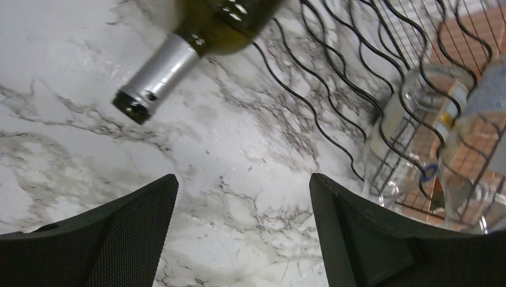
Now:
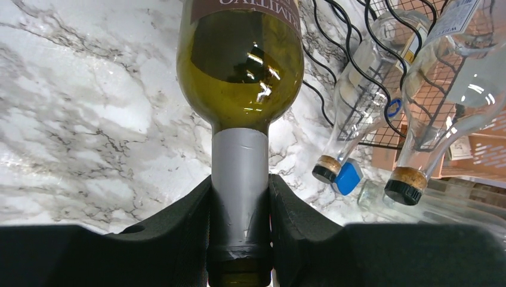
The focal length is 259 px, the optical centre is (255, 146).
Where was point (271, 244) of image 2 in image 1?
moved
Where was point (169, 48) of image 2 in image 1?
[200, 123]
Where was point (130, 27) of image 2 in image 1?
[164, 109]
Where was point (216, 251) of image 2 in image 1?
moved
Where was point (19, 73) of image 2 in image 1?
[67, 164]
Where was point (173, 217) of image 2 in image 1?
on the gripper
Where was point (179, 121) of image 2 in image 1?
[209, 191]
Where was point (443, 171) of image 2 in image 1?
hidden
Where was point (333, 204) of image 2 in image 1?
hidden
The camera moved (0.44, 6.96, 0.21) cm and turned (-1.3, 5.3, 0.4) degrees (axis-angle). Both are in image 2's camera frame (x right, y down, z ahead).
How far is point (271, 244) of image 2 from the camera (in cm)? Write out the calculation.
Match in image 1: it moved, so can't triangulate
Estimated depth ≈ 11.7 cm
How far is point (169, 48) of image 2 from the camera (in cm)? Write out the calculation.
Match in image 1: (200, 123)
Lens distortion: small
With the camera's turn undone = (200, 123) rotated by (1.3, -5.3, -0.4) degrees = (174, 117)
Shift in y = 117 − 48 = 69 px
Pixels from centre = 117 − 146 = -29 px
Depth = (focal length × move down − pixels from centre × move ahead) / shift = (259 × 6.96 − (-29) × 0.21) / 69 = (1802.64 − (-6.09)) / 69 = 1808.73 / 69 = 26.2 cm
